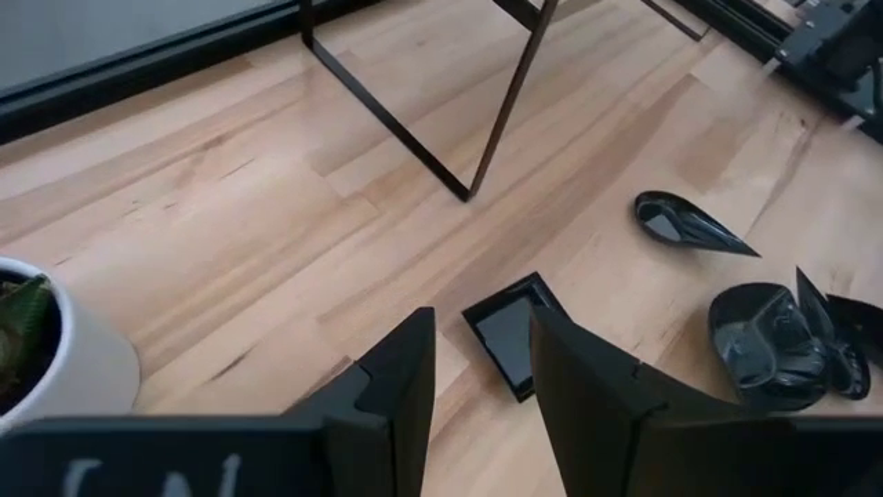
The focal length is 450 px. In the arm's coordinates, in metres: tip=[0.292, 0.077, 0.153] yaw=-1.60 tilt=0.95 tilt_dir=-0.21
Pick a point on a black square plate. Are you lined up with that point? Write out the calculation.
Black square plate: at (498, 316)
Spot straight below the gripper: (390, 446)
Offset right in the image ≈ 0.060 m
Offset up in the image ≈ 0.076 m
Image right, in the arm's axes = (cos(yaw), sin(yaw)) = (cos(-1.60), sin(-1.60)) = (-0.029, -1.000)
Image up, in the arm's axes = (-sin(yaw), cos(yaw)) = (1.000, -0.029)
Move = offset right × image right + offset up × image up = 0.060 × (-0.029, -1.000) + 0.076 × (1.000, -0.029) = (0.074, -0.062) m
New position = tip + move = (0.292, 0.077) + (0.074, -0.062) = (0.366, 0.015) m
Distance to move = √(0.074² + (-0.062)²) = 0.097 m
Lined up (within 0.02 m)? 0.097 ≥ 0.02, so no
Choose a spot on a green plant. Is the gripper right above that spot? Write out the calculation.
Green plant: at (25, 297)
Spot straight below the gripper: (390, 446)
Offset right in the image ≈ -0.151 m
Offset up in the image ≈ 0.033 m
Image right, in the arm's axes = (cos(yaw), sin(yaw)) = (cos(-1.60), sin(-1.60)) = (-0.029, -1.000)
Image up, in the arm's axes = (-sin(yaw), cos(yaw)) = (1.000, -0.029)
Move = offset right × image right + offset up × image up = -0.151 × (-0.029, -1.000) + 0.033 × (1.000, -0.029) = (0.037, 0.150) m
New position = tip + move = (0.292, 0.077) + (0.037, 0.150) = (0.329, 0.227) m
Distance to move = √(0.037² + 0.150²) = 0.154 m
Lined up (within 0.02 m)? 0.154 ≥ 0.02, so no
